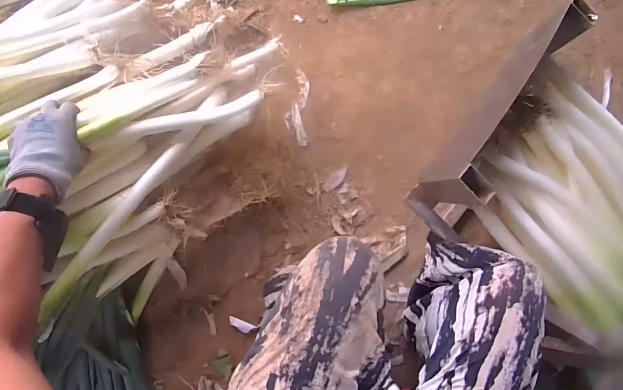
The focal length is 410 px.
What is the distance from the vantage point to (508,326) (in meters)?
0.33

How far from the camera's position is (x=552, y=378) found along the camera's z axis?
70.4 centimetres

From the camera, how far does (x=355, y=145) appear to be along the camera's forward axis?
732 mm

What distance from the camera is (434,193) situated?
52.0cm

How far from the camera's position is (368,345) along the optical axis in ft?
1.30
